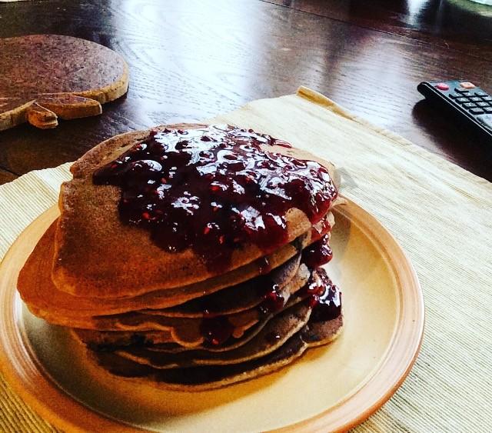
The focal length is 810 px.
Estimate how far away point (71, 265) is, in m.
0.409
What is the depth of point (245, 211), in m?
0.430
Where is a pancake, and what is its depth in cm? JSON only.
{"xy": [191, 255], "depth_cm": 41.2}
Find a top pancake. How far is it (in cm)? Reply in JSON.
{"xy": [121, 244], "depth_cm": 41.9}
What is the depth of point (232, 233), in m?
0.418
